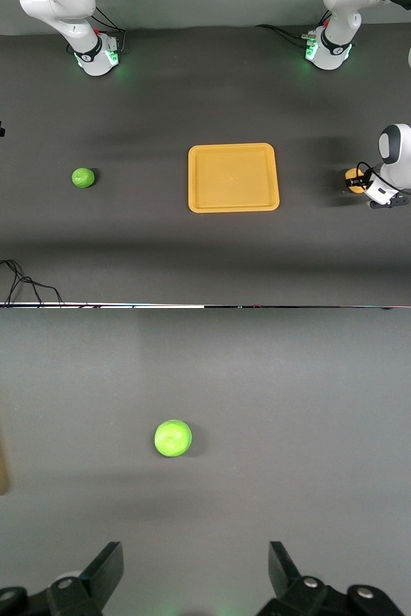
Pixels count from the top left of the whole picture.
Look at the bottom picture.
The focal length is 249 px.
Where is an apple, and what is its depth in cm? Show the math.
Pixel: (173, 439)
Opposite edges: (154, 438), (192, 438)
Size in the image = 192 - 154 = 38 px
Physical size ~ 7.7 cm
Depth = focal length * physical size / size in the image = 249 * 7.7 / 38 = 50.5 cm
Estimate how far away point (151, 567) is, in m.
0.64
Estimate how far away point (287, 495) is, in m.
0.59
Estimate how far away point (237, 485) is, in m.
0.58
